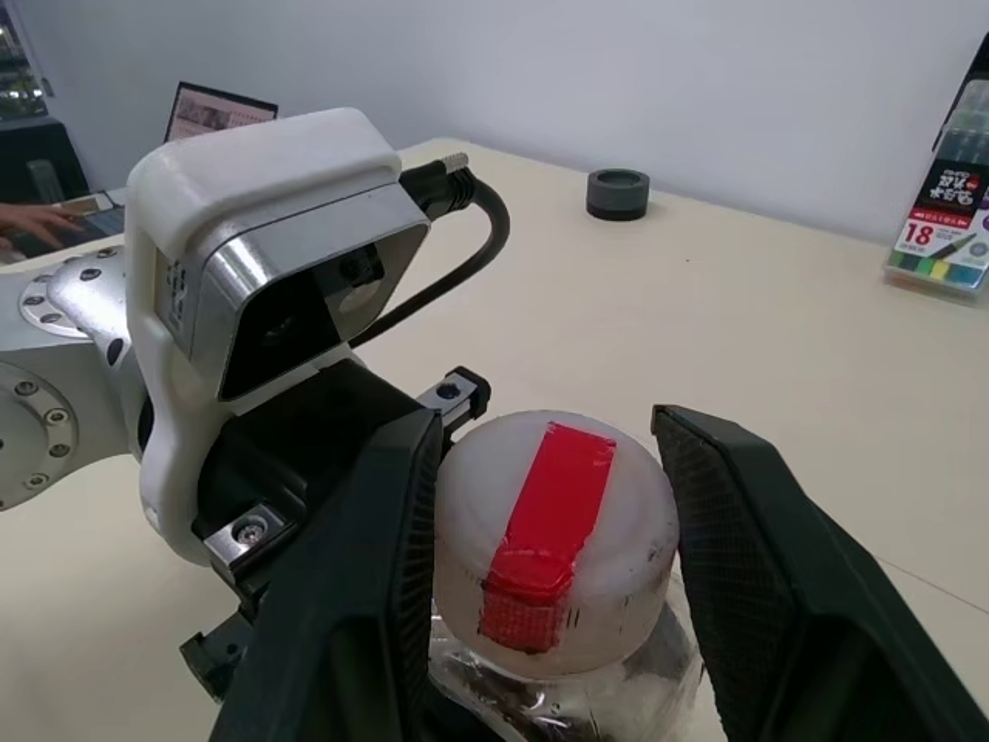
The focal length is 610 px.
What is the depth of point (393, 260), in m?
0.122
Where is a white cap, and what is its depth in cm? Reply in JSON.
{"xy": [553, 572], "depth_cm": 7.9}
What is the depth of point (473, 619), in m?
0.084
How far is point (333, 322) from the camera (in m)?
0.134
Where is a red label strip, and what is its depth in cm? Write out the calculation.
Pixel: (553, 513)
Opposite edges: (509, 647), (580, 430)
Apparent size = sqrt((580 - 509)^2 + (647 - 430)^2) = 228 px
Real size ≈ 3.4 cm
Depth = focal length * real size / apparent size = 610 * 3.4 / 228 = 9.1 cm
